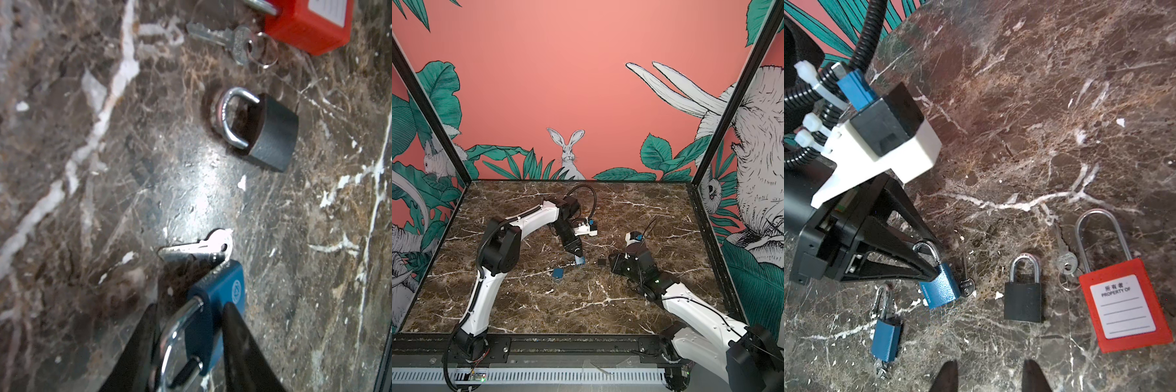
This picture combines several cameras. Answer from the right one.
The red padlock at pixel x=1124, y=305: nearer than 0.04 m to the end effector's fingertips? no
